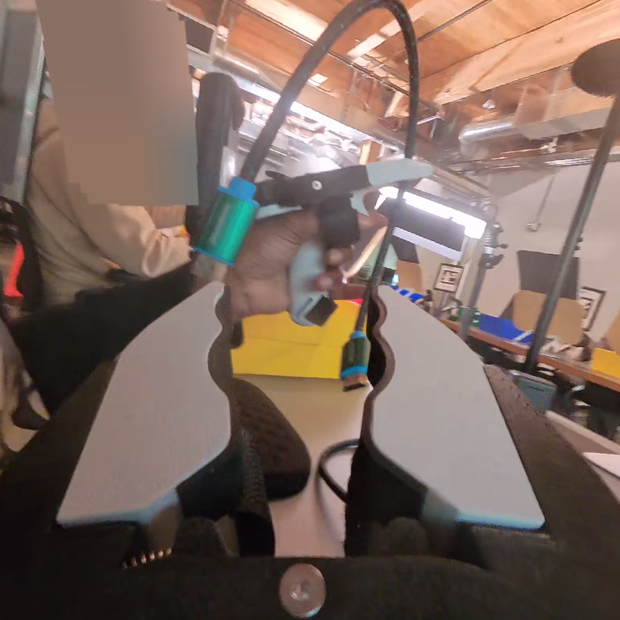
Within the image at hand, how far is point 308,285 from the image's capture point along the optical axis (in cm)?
30.2

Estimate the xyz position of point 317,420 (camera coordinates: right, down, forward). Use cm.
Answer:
(0.6, 11.9, 43.1)

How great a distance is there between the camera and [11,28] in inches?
24.30

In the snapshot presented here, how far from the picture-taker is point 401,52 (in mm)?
4748

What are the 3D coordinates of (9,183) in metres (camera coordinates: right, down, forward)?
(-0.479, -0.200, 0.626)

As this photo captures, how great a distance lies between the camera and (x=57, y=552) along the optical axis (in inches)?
2.20

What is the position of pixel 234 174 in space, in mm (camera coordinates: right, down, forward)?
(-60, -106, 313)

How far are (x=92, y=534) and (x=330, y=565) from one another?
3.5 centimetres

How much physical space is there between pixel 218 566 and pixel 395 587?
0.023m

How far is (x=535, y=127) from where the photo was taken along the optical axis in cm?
391.3

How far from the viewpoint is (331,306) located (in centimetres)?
32.0

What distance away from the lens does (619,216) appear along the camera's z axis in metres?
4.618

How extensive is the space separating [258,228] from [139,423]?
0.219 m

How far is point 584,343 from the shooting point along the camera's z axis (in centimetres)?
222.7

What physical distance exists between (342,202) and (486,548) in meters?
0.243

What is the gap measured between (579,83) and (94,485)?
2.245 meters

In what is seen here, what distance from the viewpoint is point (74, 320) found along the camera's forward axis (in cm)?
30.6
